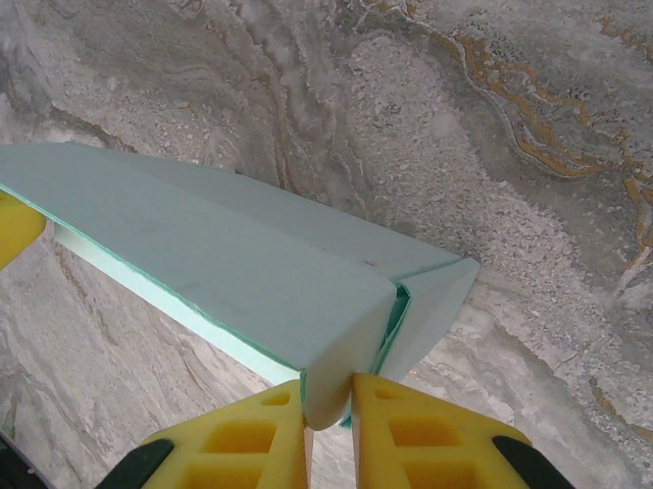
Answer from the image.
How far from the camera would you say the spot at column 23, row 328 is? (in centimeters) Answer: 38.3 centimeters
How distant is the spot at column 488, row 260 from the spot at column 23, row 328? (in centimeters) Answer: 42.7 centimeters
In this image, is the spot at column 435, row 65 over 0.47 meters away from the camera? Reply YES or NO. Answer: NO
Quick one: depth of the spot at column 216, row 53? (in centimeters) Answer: 25.6 centimeters
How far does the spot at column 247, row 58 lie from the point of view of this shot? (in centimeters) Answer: 24.4 centimeters
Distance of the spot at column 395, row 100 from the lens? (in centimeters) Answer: 20.0 centimeters
